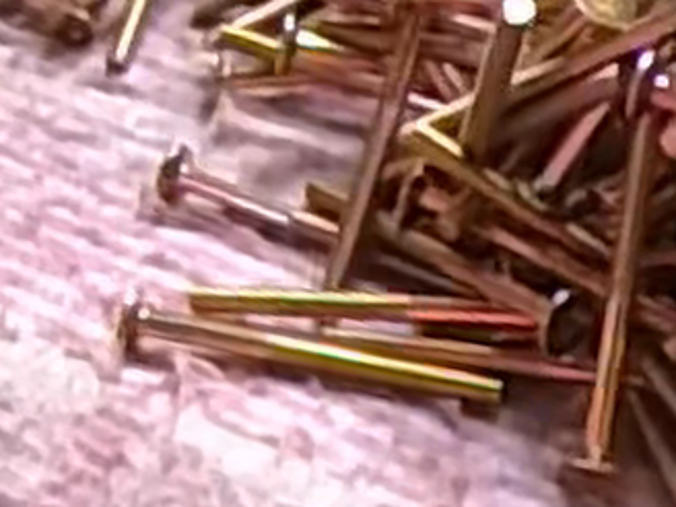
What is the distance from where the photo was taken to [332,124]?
1.130ft

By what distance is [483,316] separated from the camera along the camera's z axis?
29.5 cm

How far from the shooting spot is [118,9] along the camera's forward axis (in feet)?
1.203

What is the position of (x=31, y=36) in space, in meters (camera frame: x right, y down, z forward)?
(-0.070, -0.050, 0.370)

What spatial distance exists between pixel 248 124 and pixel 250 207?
0.027m

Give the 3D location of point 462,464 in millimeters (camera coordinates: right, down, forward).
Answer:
(21, 36, 285)

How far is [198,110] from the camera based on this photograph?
351mm

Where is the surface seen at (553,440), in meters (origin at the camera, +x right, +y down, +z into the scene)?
(0.037, 0.032, 0.289)

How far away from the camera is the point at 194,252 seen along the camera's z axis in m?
0.321

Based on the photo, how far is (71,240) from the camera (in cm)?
32.9

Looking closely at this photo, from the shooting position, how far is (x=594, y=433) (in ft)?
0.922

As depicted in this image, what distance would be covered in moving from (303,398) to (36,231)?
7.2cm

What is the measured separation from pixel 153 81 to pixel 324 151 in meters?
0.047

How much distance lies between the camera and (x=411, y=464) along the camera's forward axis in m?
0.286

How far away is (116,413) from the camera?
295mm

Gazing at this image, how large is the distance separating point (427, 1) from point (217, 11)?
7.8 centimetres
